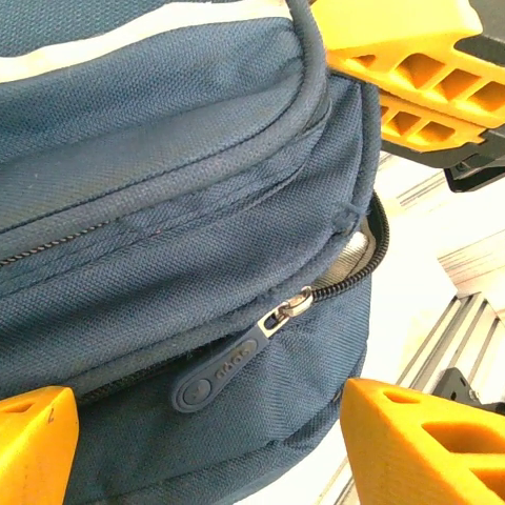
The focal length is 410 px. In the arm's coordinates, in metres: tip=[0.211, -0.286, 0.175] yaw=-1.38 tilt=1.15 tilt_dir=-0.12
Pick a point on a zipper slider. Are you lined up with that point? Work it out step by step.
Zipper slider: at (203, 381)
Where the gripper would land if it went straight down: (168, 420)
Gap right in the image ≈ 0.002 m
Gap up in the image ≈ 0.008 m
Image right, in the arm's axes = (cos(yaw), sin(yaw)) = (cos(-1.38), sin(-1.38)) = (0.190, -0.982)
Image up, in the arm's axes = (-sin(yaw), cos(yaw)) = (0.982, 0.190)
Move = gap right × image right + gap up × image up = 0.002 × (0.190, -0.982) + 0.008 × (0.982, 0.190) = (0.008, 0.000) m
Target = tip + move = (0.211, -0.286) + (0.008, 0.000) = (0.219, -0.286) m
Length of the move = √(0.008² + 0.000²) = 0.008 m
Lined up (within 0.02 m)? 0.008 < 0.02, so yes
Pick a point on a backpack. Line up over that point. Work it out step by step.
Backpack: at (124, 210)
Where the gripper would land if it went straight down: (168, 420)
Gap right in the image ≈ -0.033 m
Gap up in the image ≈ 0.029 m
Image right, in the arm's axes = (cos(yaw), sin(yaw)) = (cos(-1.38), sin(-1.38)) = (0.190, -0.982)
Image up, in the arm's axes = (-sin(yaw), cos(yaw)) = (0.982, 0.190)
Move = gap right × image right + gap up × image up = -0.033 × (0.190, -0.982) + 0.029 × (0.982, 0.190) = (0.022, 0.038) m
Target = tip + move = (0.211, -0.286) + (0.022, 0.038) = (0.233, -0.248) m
Length of the move = √(0.022² + 0.038²) = 0.044 m
Lined up before the move (within 0.02 m)? 0.044 ≥ 0.02, so no
